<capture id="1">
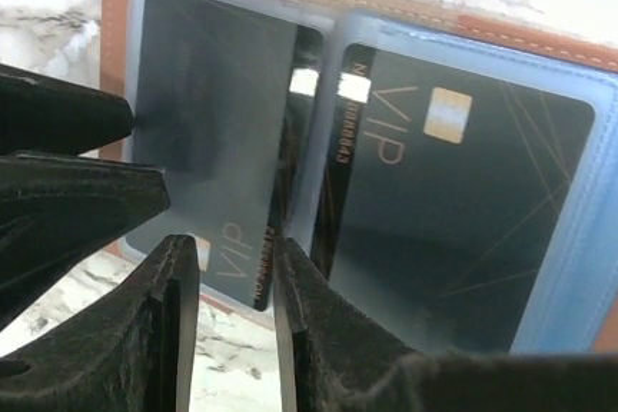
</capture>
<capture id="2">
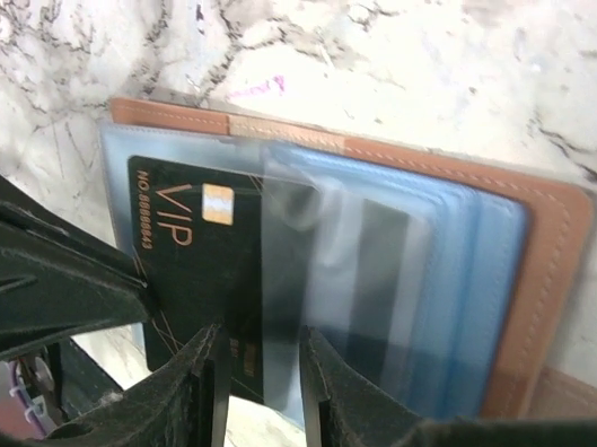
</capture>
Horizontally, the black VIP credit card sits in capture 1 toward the right.
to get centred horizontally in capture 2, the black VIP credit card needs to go right.
